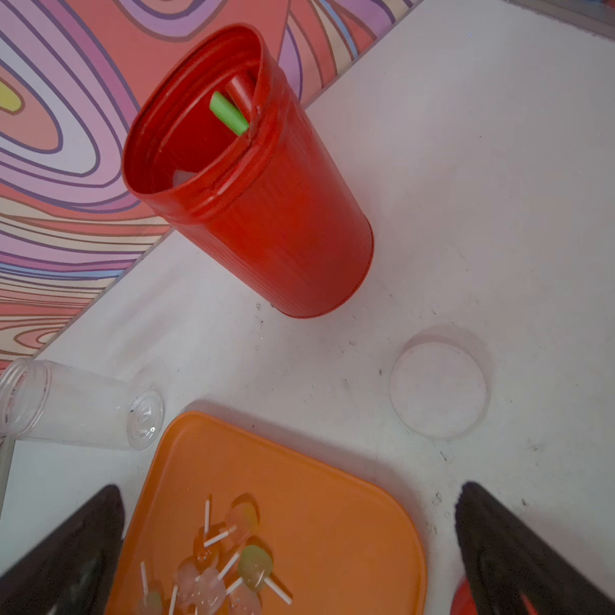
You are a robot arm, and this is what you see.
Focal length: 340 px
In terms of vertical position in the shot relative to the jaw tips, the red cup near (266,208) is further up.
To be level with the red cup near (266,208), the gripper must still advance 12.6 cm.
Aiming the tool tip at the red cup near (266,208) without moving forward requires 1.6 cm to the left and 4.9 cm up.
